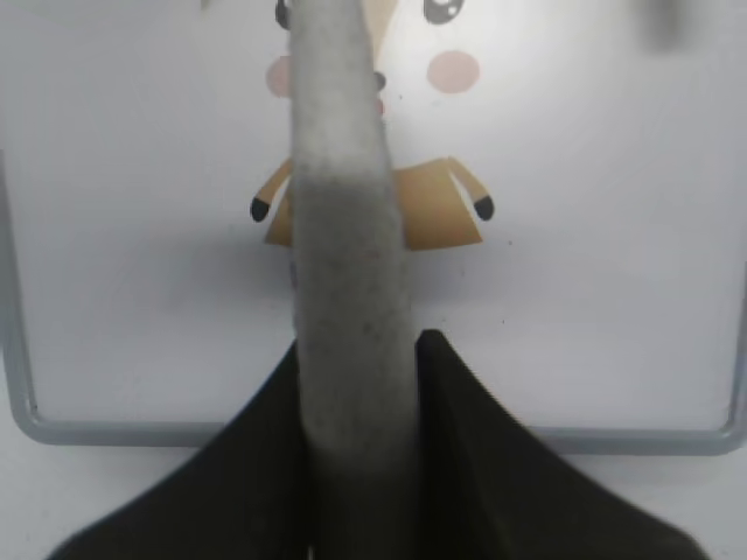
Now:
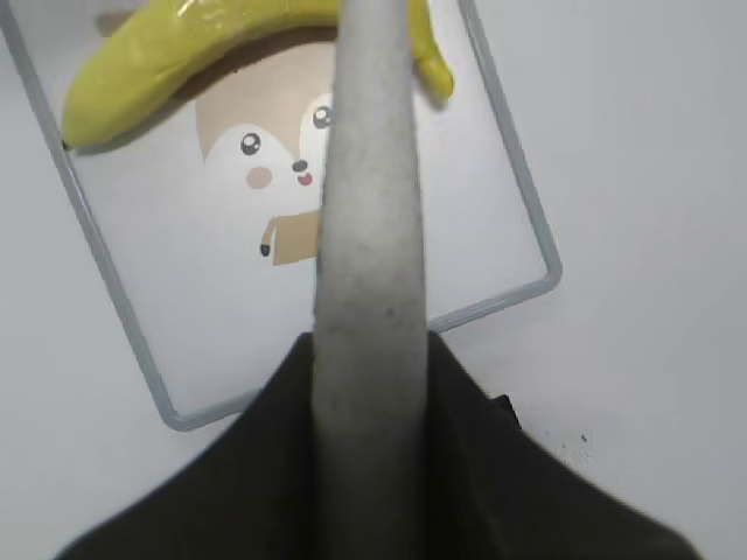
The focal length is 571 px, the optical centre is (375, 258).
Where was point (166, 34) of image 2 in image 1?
out of view
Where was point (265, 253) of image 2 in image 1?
[258, 217]
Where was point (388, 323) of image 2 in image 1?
moved
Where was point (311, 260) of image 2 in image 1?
hidden
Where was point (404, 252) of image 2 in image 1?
moved
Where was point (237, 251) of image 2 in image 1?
[211, 196]
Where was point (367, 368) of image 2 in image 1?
moved
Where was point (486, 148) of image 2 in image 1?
[726, 172]
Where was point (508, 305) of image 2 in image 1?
[639, 451]
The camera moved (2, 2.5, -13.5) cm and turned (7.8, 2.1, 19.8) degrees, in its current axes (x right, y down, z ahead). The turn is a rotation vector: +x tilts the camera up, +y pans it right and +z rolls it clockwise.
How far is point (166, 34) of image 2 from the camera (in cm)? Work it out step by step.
Match in image 1: out of view, so can't triangulate
Depth by eye ≈ 24.9 cm
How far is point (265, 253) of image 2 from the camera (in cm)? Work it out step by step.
Match in image 1: (258, 217)
Lens distortion: small
Without the rotation = (258, 217) rotated by (-7.8, -2.1, -19.8) degrees = (242, 340)
Shift in y = 340 − 253 = 87 px
Pixels from centre = 340 − 258 = 82 px
Depth = (focal length × move down − pixels from centre × move ahead) ÷ shift = (571 × 2.5 − 82 × (-13.5)) ÷ 87 = (1427.5 − (-1107)) ÷ 87 = 2534.5 ÷ 87 = 29.1 cm
